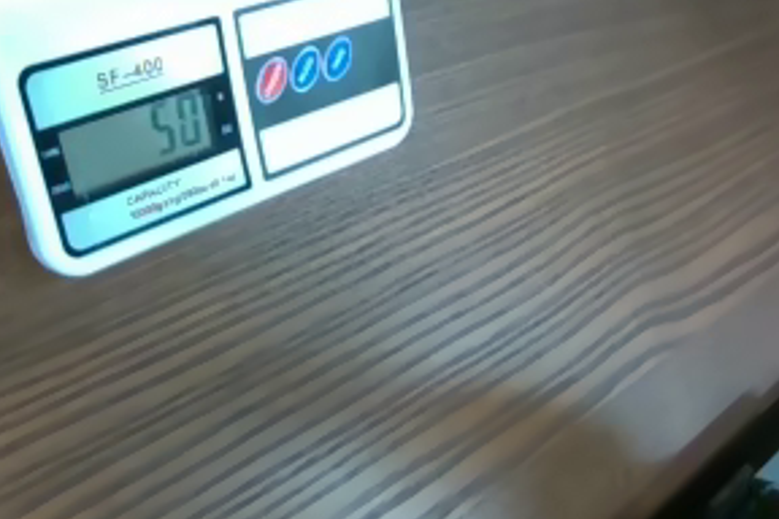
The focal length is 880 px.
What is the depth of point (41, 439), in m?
0.268
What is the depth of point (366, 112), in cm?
31.1
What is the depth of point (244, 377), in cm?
30.9
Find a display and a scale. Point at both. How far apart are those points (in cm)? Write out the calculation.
Display: pixel (123, 144), depth ~ 25.6 cm
Scale: pixel (196, 85), depth ~ 26.7 cm
Difference in the image plane ~ 2.8 cm
Depth difference = 26.7 - 25.6 = 1.1 cm
Straight-line distance = sqrt(difference in the image plane**2 + depth difference**2) = sqrt(2.8**2 + 1.1**2) = 3.0 cm
